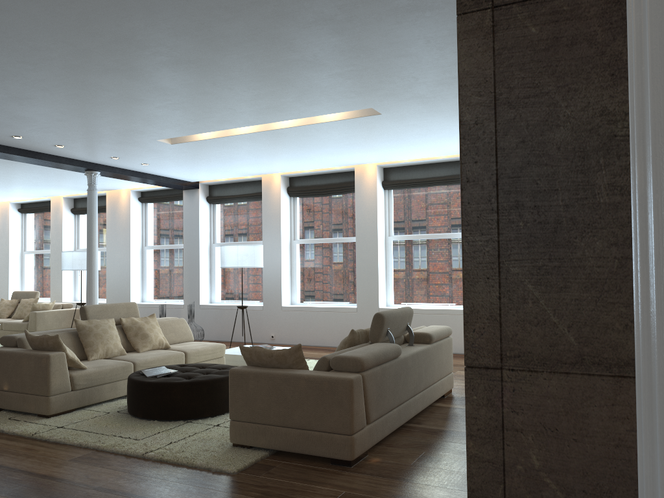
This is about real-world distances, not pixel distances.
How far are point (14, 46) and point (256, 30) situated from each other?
1.84 meters

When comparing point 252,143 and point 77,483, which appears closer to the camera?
point 77,483

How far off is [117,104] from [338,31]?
9.15 feet

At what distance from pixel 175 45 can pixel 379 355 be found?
277 centimetres

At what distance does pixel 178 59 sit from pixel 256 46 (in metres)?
0.71

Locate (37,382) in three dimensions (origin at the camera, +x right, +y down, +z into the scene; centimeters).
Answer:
(-263, 119, 515)

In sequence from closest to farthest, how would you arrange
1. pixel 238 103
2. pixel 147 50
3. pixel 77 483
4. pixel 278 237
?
pixel 77 483, pixel 147 50, pixel 238 103, pixel 278 237

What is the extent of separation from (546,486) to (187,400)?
3933 millimetres

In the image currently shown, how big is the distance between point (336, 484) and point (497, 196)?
2.50 meters

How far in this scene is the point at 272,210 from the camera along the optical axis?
33.7 feet

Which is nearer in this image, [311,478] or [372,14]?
[311,478]

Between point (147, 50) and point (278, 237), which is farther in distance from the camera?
point (278, 237)

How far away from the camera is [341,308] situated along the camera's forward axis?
31.5 ft

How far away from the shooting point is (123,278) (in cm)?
1186

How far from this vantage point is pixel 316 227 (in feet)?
33.7

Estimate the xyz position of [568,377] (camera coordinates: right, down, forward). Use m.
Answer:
(0.62, 0.33, 1.50)

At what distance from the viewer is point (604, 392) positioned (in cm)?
146

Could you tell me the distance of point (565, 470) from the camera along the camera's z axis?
1.50m

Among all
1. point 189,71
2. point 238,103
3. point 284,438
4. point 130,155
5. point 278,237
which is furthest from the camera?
point 278,237

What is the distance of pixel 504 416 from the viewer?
61.8 inches

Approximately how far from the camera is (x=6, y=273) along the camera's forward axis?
13558 mm

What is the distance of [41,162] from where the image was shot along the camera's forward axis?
26.9 feet

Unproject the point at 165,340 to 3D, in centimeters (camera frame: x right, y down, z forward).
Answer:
(-199, 109, 689)
